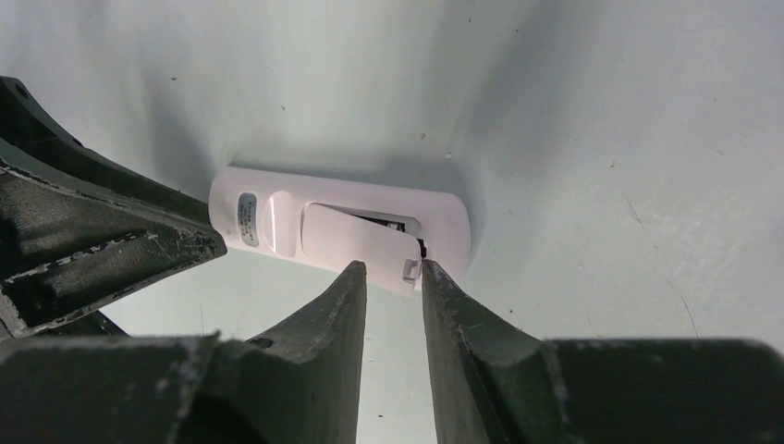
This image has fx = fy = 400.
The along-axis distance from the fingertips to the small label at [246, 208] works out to 0.05 metres.
